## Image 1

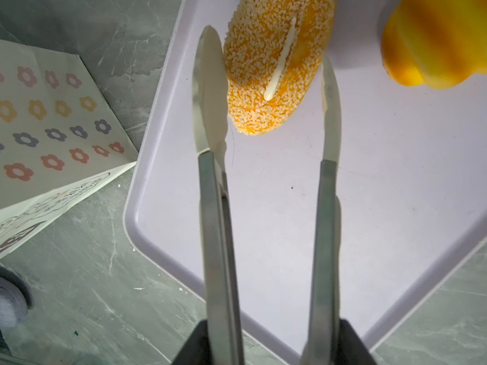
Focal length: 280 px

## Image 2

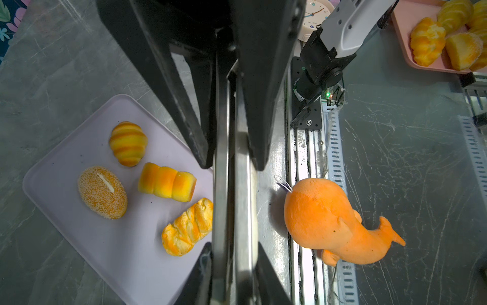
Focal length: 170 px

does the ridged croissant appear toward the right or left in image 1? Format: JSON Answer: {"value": "right"}
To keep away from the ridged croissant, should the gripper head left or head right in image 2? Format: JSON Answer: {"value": "right"}
